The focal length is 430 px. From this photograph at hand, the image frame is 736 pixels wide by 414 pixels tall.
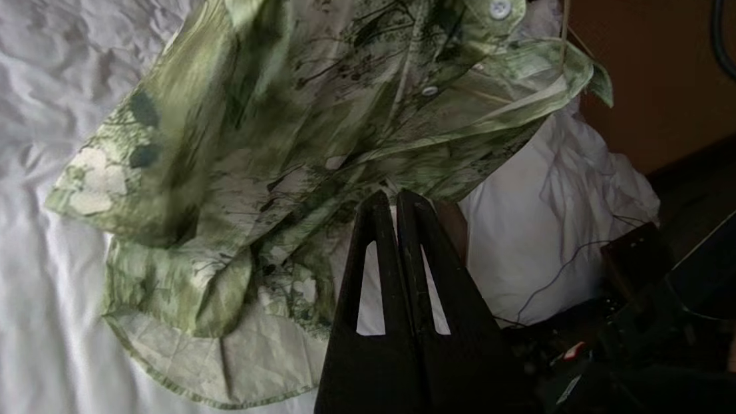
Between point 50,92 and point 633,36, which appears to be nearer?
point 50,92

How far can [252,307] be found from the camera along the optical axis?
2.093 ft

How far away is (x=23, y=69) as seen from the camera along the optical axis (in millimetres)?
607

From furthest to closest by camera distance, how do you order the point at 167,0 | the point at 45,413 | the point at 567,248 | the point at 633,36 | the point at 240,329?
the point at 633,36
the point at 567,248
the point at 167,0
the point at 240,329
the point at 45,413

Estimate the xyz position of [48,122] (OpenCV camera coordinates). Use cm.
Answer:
(-45.3, -11.9, 59.5)

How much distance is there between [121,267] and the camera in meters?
0.51

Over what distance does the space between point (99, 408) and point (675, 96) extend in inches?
116.99

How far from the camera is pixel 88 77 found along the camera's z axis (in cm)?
66.4

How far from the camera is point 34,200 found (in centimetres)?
53.7

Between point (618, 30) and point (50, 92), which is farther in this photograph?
point (618, 30)

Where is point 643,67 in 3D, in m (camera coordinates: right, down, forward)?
(1.567, -0.790, 2.497)

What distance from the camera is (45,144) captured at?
1.899ft

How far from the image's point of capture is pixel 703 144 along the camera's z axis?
248.6 cm

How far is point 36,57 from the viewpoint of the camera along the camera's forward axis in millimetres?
627

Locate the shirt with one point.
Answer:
[275,132]

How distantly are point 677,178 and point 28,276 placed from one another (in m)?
3.12

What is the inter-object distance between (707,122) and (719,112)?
0.07 meters

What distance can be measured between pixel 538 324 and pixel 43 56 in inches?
61.91
